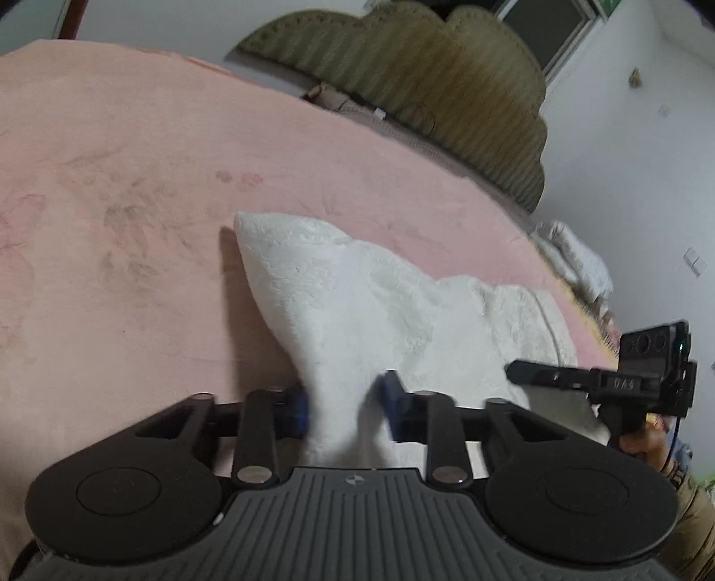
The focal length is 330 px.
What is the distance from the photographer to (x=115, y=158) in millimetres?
193

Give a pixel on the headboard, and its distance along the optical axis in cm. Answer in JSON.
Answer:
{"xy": [424, 76], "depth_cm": 139.5}

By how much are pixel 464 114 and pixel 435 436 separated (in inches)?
77.55

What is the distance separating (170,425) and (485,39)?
199.0 centimetres

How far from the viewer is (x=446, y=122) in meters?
1.626

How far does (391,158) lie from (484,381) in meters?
0.548

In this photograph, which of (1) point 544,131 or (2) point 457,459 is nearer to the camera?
(2) point 457,459

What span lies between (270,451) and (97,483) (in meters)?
0.042

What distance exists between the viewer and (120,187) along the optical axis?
17.9 centimetres

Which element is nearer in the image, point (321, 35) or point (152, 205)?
point (152, 205)

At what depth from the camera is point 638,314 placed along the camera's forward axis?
1540 mm

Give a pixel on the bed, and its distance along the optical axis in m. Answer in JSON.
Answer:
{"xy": [134, 200], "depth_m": 0.180}

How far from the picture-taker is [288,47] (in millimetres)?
1142

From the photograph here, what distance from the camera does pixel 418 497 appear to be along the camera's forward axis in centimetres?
5.7

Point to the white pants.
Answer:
[357,303]

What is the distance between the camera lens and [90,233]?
0.475 feet

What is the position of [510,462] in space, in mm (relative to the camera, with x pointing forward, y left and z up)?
(63, -35, -36)

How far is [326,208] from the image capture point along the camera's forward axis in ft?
1.033

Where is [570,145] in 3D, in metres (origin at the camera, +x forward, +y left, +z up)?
(1.925, -1.614, 1.163)

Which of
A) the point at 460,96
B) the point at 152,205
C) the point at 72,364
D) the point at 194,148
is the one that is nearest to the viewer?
the point at 72,364
